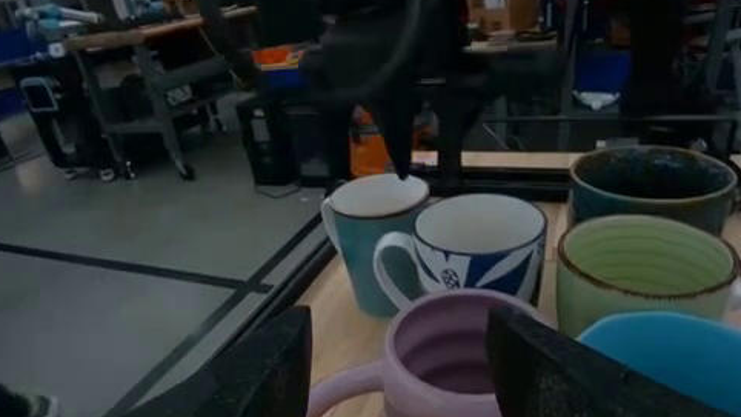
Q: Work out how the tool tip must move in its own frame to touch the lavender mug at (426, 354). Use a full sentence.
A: To land the fingertips on the lavender mug at (426, 354), translate the gripper 2.3 centimetres to the right, 8.8 centimetres down and 13.1 centimetres forward.
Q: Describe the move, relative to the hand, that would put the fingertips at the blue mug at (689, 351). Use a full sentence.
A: To land the fingertips on the blue mug at (689, 351), translate the gripper 14.1 centimetres to the right, 6.8 centimetres down and 10.2 centimetres forward.
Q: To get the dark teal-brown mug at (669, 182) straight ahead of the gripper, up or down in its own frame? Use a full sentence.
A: To aim directly at the dark teal-brown mug at (669, 182), the end effector must shift, in its own frame, down.
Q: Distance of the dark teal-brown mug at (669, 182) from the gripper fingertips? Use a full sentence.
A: Right now, the dark teal-brown mug at (669, 182) is 33.0 centimetres from the gripper tips.
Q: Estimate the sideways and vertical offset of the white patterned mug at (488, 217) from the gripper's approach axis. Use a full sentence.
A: In the gripper frame, pointing the fingers straight at the white patterned mug at (488, 217) calls for a shift of 6.8 centimetres to the right and 3.5 centimetres down.
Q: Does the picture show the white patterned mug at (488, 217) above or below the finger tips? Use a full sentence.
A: In the picture, the white patterned mug at (488, 217) is above the finger tips.
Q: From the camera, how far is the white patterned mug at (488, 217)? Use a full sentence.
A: The picture puts the white patterned mug at (488, 217) at a depth of 31.6 centimetres.
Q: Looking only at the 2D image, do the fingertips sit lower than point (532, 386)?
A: No.
